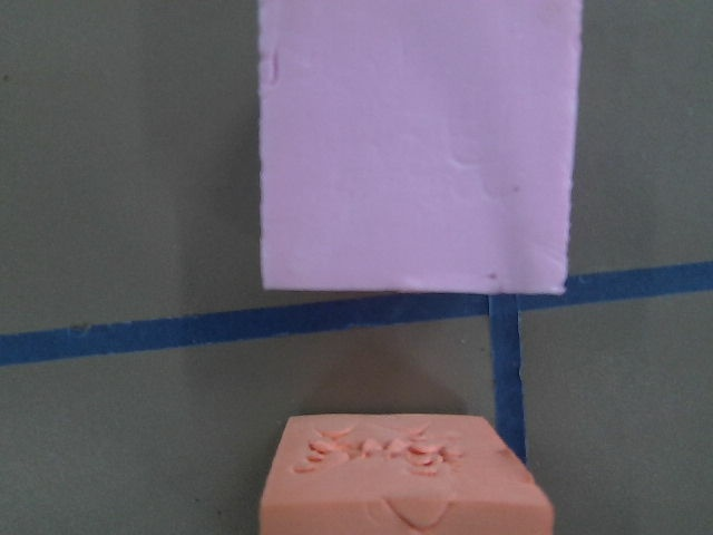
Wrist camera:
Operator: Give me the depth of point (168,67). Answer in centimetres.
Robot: 15.2 cm
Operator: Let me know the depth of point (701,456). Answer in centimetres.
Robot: 17.8 cm
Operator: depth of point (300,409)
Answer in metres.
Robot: 0.168 m
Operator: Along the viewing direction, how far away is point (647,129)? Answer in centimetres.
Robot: 16.2 cm
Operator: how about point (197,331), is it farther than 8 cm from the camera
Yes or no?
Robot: yes
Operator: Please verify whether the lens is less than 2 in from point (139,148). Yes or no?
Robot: no
